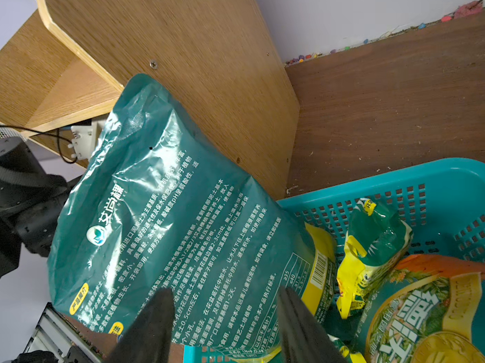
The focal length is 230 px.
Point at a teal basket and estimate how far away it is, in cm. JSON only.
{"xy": [463, 209], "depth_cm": 24.8}
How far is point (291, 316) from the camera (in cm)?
7.8
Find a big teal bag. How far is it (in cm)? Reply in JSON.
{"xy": [168, 218], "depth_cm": 20.4}
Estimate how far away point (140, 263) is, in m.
0.206
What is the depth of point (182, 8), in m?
0.234
